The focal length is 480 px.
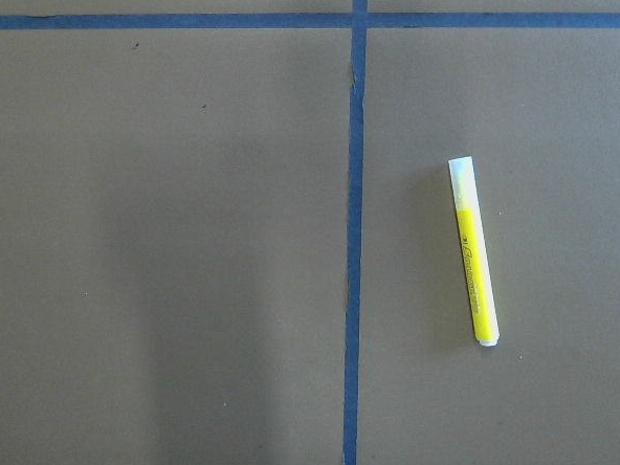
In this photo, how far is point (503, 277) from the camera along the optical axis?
346 mm

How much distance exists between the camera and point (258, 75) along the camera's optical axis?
0.343 m

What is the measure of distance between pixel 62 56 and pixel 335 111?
0.660ft

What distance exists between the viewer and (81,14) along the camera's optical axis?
1.132 ft

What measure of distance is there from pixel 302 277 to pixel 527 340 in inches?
6.61

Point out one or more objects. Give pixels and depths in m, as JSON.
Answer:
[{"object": "yellow pen", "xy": [473, 252], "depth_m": 0.338}]

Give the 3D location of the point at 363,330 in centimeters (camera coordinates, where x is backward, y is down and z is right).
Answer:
(-35.2, 7.1, 3.9)

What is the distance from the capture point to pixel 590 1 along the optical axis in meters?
0.332

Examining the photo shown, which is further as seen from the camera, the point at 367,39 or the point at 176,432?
the point at 176,432

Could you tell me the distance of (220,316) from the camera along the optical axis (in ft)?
1.166

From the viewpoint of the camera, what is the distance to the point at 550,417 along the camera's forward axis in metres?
0.351

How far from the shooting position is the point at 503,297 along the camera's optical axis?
1.138ft

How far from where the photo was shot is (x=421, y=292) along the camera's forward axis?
34.9 cm

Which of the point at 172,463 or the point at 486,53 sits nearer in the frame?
the point at 486,53

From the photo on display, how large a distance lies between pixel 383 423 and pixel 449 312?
95mm

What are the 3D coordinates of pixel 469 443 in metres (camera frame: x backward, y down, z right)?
(-0.355, 0.154, 0.117)

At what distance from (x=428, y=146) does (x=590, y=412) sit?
22.5 cm
